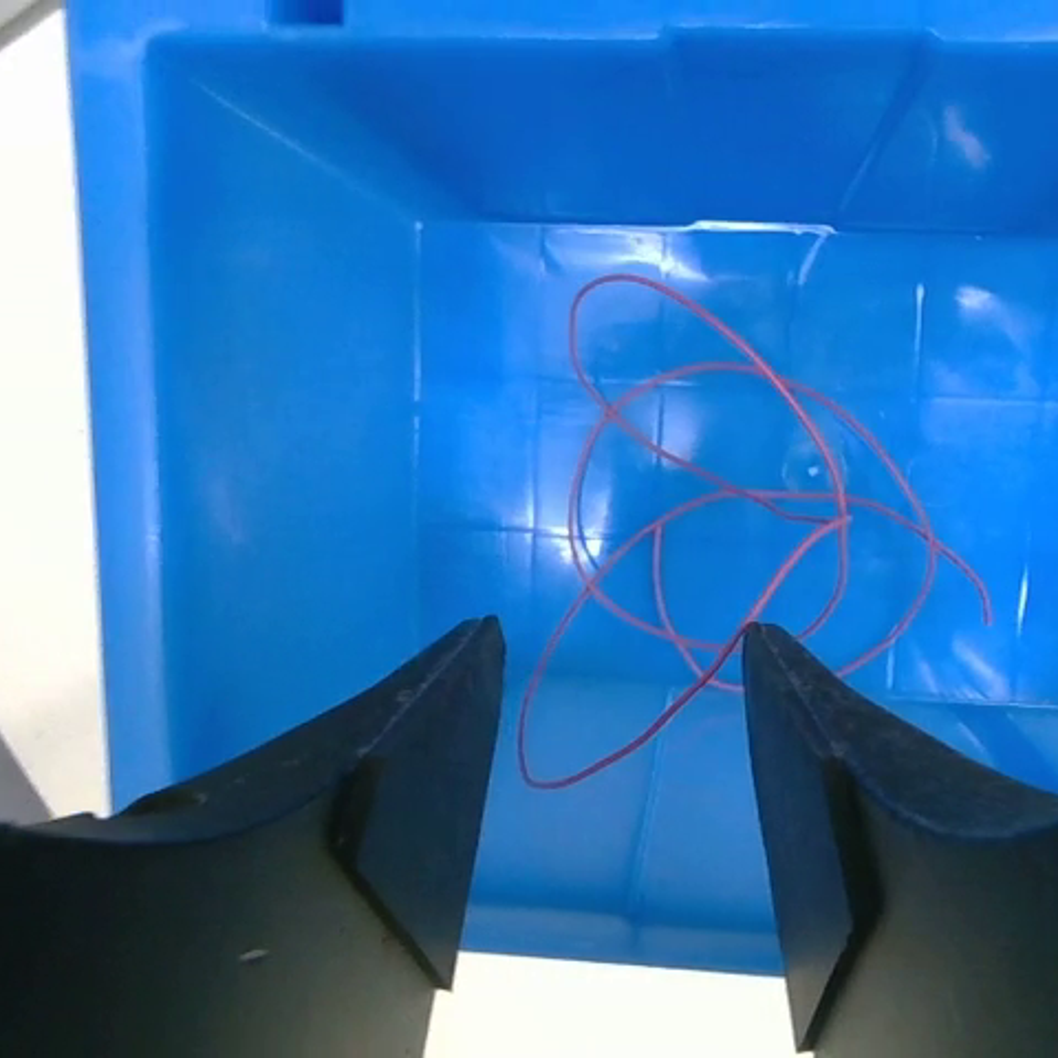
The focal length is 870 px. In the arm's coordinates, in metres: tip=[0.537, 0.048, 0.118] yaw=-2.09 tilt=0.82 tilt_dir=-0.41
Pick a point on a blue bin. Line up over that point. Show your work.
Blue bin: at (1056, 258)
Going straight down, the gripper lands at: (670, 577)
Error right in the image ≈ 0.099 m
Error up in the image ≈ 0.082 m
Image right, in the arm's axes = (cos(yaw), sin(yaw)) = (cos(-2.09), sin(-2.09)) = (-0.496, -0.868)
Image up, in the arm's axes = (-sin(yaw), cos(yaw)) = (0.868, -0.496)
Move = error right × image right + error up × image up = 0.099 × (-0.496, -0.868) + 0.082 × (0.868, -0.496) = (0.022, -0.127) m
Target = tip + move = (0.537, 0.048) + (0.022, -0.127) = (0.559, -0.079) m
Distance to move = √(0.022² + (-0.127)²) = 0.129 m
Lined up before moving (within 0.02 m)? 0.129 ≥ 0.02, so no
